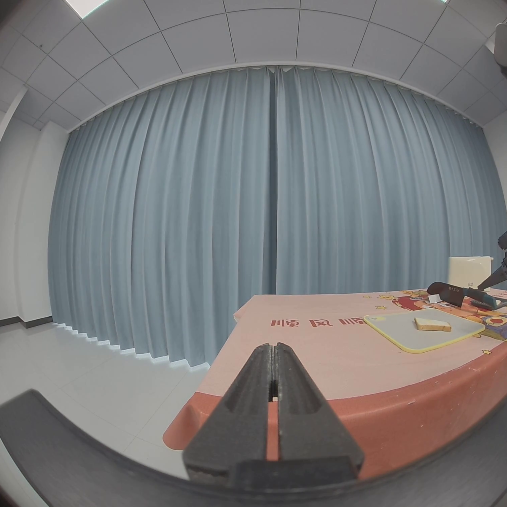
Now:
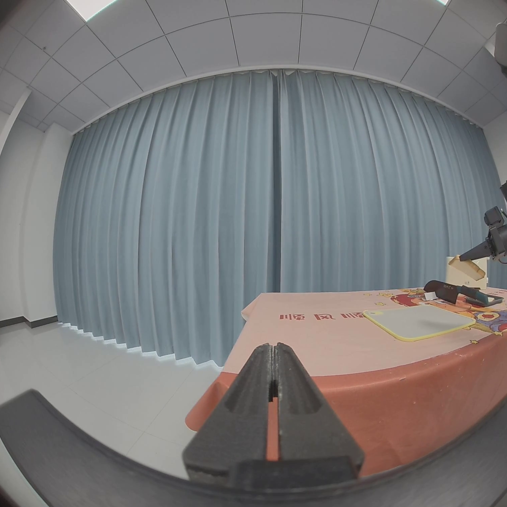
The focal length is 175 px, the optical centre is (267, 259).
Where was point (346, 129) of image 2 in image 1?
[344, 126]
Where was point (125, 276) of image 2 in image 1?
[118, 277]
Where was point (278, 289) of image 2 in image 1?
[273, 291]
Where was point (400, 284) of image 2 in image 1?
[400, 284]
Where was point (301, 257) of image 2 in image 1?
[298, 257]
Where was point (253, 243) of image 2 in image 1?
[248, 243]
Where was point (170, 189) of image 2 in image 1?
[164, 187]
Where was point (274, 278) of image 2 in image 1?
[270, 278]
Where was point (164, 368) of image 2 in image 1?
[158, 370]
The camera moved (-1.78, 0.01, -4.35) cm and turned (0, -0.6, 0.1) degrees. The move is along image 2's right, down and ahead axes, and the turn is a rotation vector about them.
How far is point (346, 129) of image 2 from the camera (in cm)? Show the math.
In image 1: (344, 126)
Lens distortion: too large to triangulate
Estimated depth ≈ 120.9 cm
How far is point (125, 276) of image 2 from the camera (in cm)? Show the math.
In image 1: (118, 277)
Lens distortion: too large to triangulate
Estimated depth ≈ 131.7 cm
